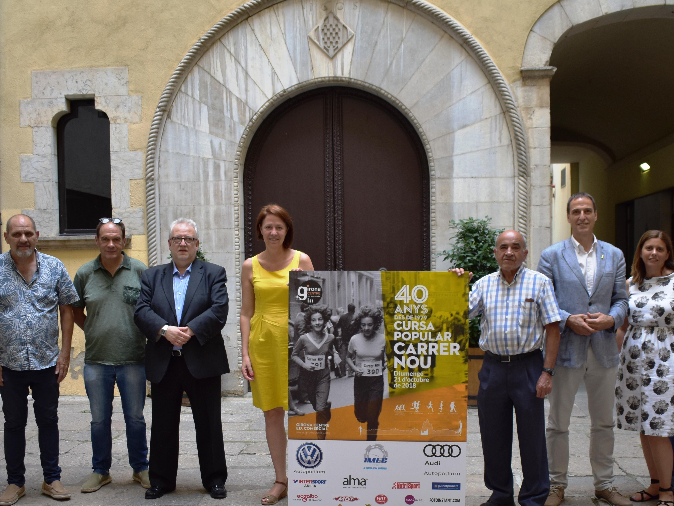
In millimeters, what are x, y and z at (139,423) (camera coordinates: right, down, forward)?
(-1387, 1198, 4498)

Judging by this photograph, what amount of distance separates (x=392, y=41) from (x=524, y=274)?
4.31 meters

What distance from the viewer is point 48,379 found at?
4334 mm

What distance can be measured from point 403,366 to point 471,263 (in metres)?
3.06

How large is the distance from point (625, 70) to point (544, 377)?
24.2 ft

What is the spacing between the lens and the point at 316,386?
3858 mm

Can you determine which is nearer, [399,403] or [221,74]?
[399,403]

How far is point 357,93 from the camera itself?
24.7 ft

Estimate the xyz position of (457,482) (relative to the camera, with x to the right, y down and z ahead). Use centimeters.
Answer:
(72, 137, 377)

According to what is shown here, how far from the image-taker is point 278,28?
7.38m

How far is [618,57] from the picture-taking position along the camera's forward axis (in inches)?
352

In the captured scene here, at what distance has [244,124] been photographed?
744 centimetres

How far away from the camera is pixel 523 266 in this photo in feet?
12.8

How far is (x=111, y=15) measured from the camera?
25.1ft

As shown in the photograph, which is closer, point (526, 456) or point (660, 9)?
point (526, 456)

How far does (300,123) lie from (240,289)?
2119 millimetres

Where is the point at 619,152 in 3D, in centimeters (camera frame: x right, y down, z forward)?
(621, -221, 1381)

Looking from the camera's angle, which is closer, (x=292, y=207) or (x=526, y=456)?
(x=526, y=456)

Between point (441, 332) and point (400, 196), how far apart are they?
12.7ft

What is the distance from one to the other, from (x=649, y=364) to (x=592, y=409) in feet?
1.53

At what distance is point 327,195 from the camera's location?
7.58 m
